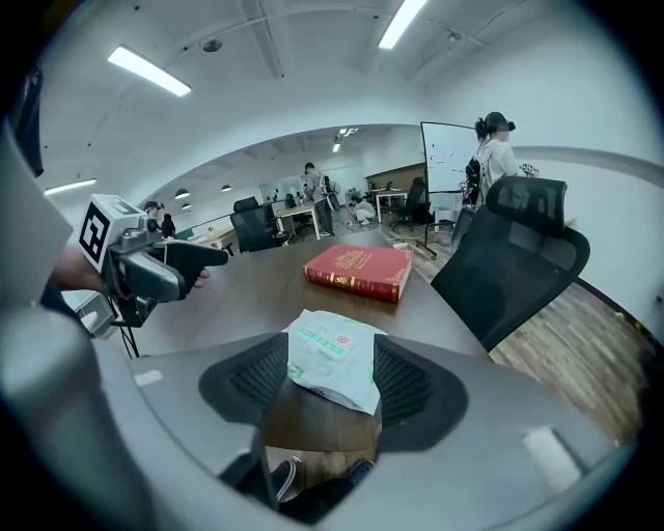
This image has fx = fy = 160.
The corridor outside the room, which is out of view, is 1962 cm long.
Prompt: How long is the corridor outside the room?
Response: 1962 cm

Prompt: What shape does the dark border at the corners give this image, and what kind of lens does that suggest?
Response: Rounded, a fisheye lens

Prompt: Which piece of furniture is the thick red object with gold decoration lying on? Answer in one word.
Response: Table

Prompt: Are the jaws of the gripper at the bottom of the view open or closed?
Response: Open

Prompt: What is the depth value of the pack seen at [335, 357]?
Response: Roughly 0.6 ft from the viewpoint.

